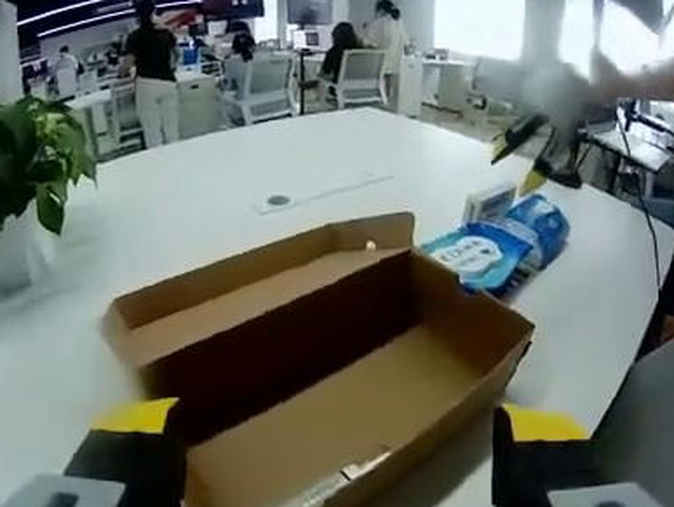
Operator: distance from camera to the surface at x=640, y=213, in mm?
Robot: 654
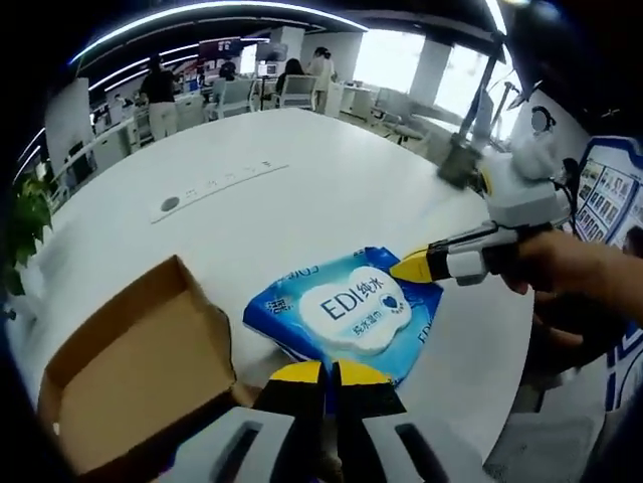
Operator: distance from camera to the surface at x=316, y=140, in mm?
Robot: 527
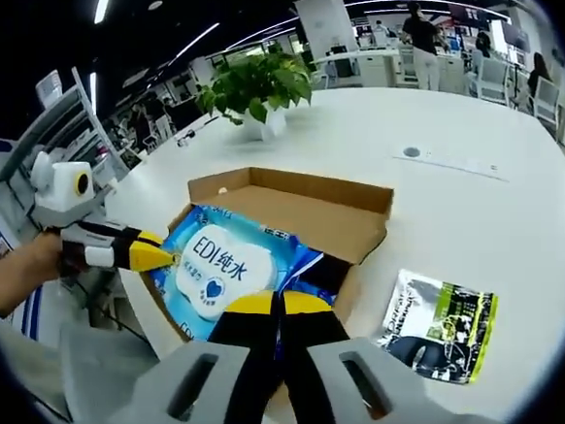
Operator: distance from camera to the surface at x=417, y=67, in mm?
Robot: 1566
